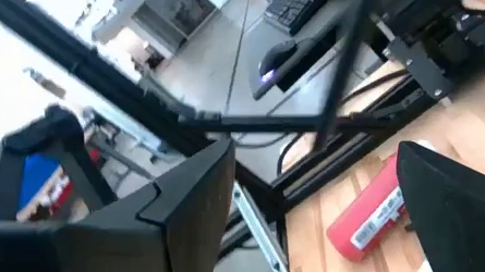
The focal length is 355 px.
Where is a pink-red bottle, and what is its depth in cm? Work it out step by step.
Position in the image: (368, 212)
Edge pixels: (359, 194), (393, 224)
Apparent span = √((393 − 359)² + (224 − 194)²) = 45 px
Real span ≈ 5.0 cm
Distance from the camera = focal length × real span / apparent span = 355 × 5.0 / 45 = 39.4 cm
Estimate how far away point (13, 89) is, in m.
3.516
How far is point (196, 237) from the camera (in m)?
0.074
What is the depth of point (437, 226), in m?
0.083
